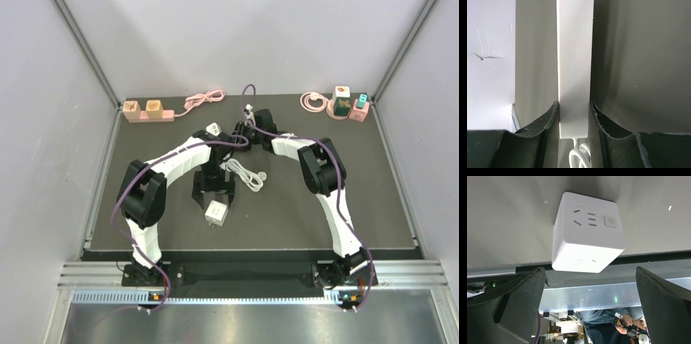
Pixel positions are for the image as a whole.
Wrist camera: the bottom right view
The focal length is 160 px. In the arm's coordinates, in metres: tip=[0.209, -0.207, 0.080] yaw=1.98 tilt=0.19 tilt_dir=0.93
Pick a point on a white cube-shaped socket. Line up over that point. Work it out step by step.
White cube-shaped socket: at (587, 239)
Going straight down, the gripper lands at: (589, 260)
Error right in the image ≈ -0.001 m
Error up in the image ≈ 0.029 m
Image right, in the arm's axes = (cos(yaw), sin(yaw)) = (cos(1.98), sin(1.98)) = (-0.398, 0.917)
Image up, in the arm's axes = (-sin(yaw), cos(yaw)) = (-0.917, -0.398)
Move = error right × image right + error up × image up = -0.001 × (-0.398, 0.917) + 0.029 × (-0.917, -0.398) = (-0.026, -0.012) m
Goal = tip + move = (0.209, -0.207) + (-0.026, -0.012) = (0.183, -0.219) m
Length of the move = √((-0.026)² + (-0.012)²) = 0.029 m
Lined up already (within 0.02 m)? 0.029 ≥ 0.02, so no
